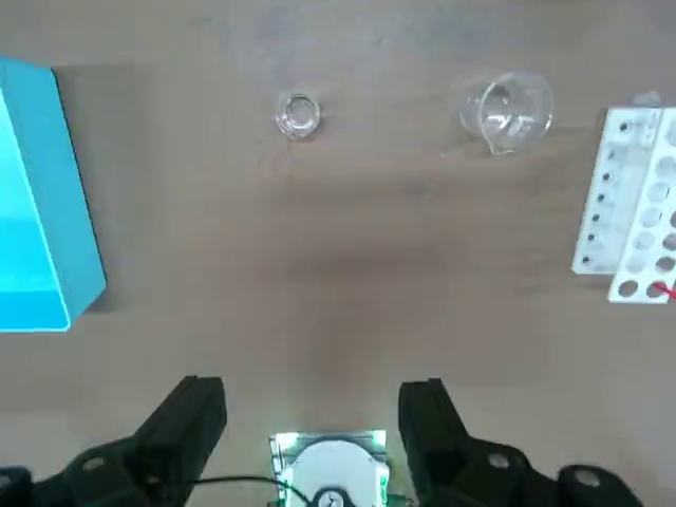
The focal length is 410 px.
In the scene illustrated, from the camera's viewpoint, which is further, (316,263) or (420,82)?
(316,263)

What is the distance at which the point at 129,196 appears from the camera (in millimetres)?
553

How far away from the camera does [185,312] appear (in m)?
0.62

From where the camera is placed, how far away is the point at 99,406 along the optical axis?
0.68 meters

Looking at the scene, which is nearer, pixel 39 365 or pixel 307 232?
pixel 307 232

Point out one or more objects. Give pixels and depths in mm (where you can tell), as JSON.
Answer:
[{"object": "white test-tube rack", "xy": [634, 210], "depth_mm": 452}, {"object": "counter", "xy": [339, 265], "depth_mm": 584}, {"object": "blue bin", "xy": [31, 200]}, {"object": "graduated cylinder", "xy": [508, 109], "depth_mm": 504}]

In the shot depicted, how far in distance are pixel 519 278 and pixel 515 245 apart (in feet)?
0.17

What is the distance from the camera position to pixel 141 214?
562 millimetres

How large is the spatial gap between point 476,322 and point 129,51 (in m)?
0.59

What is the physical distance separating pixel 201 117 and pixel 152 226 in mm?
168

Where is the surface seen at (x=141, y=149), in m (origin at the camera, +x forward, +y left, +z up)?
(0.530, 0.261, 0.142)

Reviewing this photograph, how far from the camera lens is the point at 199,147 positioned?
1.730ft

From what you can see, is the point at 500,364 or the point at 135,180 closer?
the point at 135,180

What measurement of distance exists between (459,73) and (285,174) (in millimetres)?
249

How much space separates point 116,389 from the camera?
670 millimetres

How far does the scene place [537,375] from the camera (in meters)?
0.65

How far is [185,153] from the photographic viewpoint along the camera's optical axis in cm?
53.0

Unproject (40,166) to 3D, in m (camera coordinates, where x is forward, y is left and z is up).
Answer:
(0.466, 0.346, 0.105)
